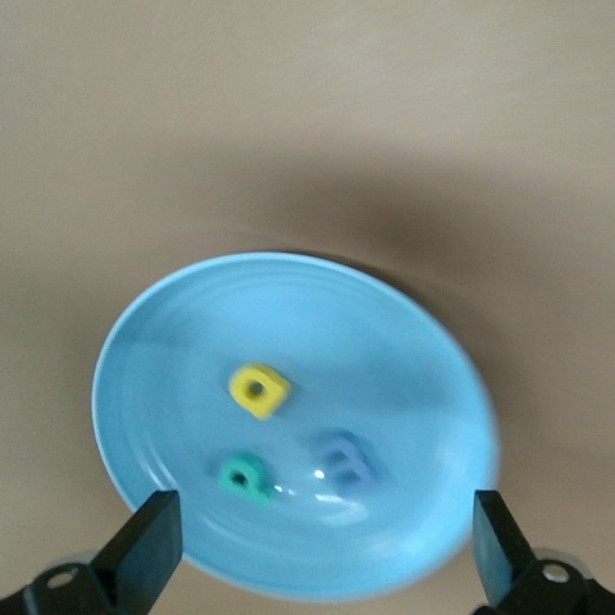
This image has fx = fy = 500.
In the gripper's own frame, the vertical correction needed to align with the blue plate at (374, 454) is 2.1 cm down.
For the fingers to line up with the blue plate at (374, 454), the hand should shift 1.8 cm right.
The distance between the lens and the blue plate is 26.2 cm.
